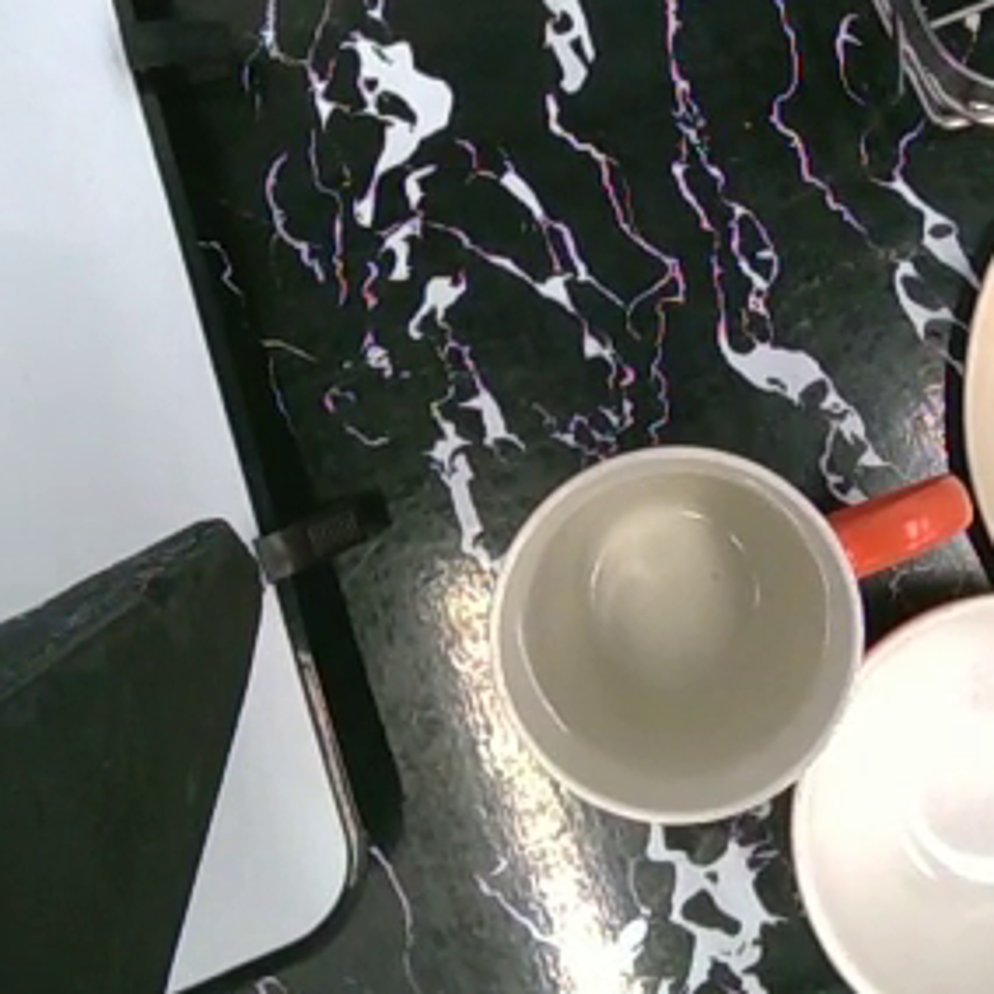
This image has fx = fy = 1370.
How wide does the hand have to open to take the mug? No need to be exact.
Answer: 0.08 m
